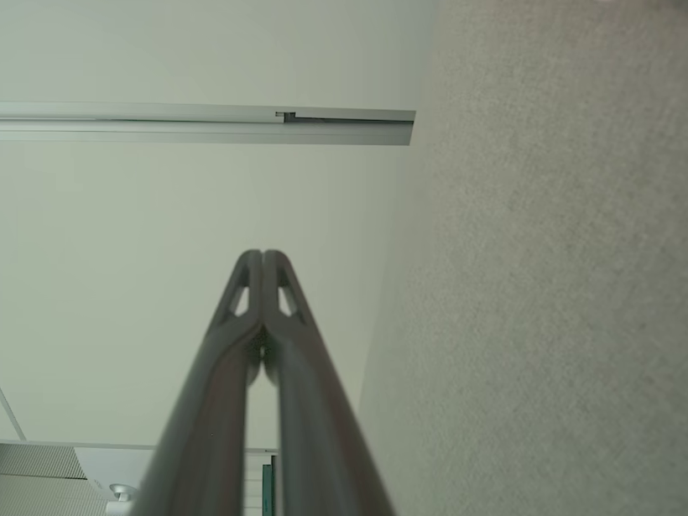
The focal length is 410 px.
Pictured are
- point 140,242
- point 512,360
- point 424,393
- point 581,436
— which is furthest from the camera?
point 140,242

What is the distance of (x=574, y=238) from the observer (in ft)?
0.674

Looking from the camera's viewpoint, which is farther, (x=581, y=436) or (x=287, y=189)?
(x=287, y=189)

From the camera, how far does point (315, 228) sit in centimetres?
85.1

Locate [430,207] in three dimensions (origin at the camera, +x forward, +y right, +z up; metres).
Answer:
(0.370, 0.073, 0.044)

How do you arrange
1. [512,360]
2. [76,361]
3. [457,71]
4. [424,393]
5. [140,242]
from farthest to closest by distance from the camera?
[76,361] → [140,242] → [424,393] → [457,71] → [512,360]

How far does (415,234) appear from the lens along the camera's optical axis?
406 millimetres

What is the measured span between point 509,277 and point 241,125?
589 millimetres

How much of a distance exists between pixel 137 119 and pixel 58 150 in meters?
0.166

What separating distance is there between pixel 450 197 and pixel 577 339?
0.489 ft

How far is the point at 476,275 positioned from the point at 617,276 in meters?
0.107

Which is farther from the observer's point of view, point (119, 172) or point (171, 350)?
point (171, 350)

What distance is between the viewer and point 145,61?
61.7 cm

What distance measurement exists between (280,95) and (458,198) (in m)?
0.476

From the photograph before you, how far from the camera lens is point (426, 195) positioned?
38.0cm

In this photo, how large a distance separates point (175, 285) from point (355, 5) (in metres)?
0.658

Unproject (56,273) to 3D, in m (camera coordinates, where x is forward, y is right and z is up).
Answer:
(0.827, -0.641, -0.036)

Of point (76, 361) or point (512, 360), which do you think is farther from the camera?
point (76, 361)

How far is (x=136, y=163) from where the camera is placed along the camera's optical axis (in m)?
0.713

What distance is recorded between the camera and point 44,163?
0.684 m

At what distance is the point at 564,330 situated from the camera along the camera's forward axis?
0.698ft

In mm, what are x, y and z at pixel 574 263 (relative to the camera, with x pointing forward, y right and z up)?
(206, 103, -2)

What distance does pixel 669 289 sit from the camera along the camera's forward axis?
0.164 metres
